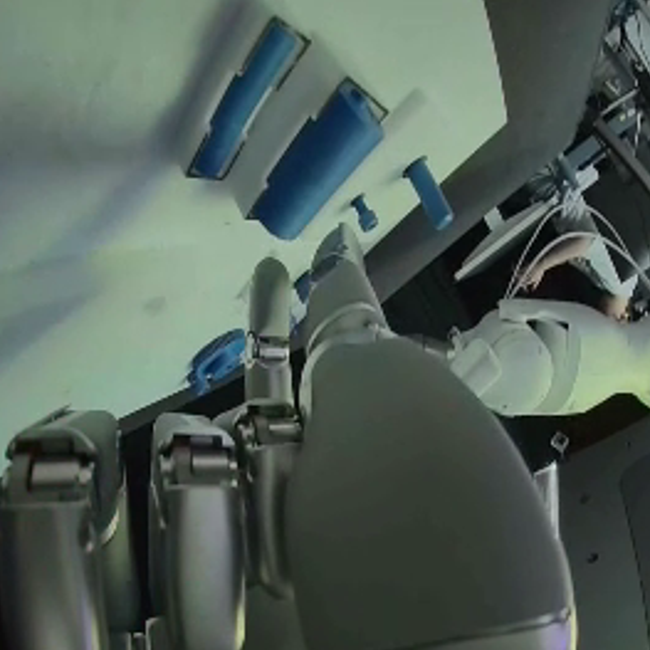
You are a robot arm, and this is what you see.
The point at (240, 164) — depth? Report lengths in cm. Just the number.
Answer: 12.9
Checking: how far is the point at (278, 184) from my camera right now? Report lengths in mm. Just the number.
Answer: 135
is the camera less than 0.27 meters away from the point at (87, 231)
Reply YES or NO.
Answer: YES.
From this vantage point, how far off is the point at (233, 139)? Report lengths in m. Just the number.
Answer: 0.114
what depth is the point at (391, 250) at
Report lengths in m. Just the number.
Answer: 0.449
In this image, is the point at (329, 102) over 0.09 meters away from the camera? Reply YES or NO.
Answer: YES.
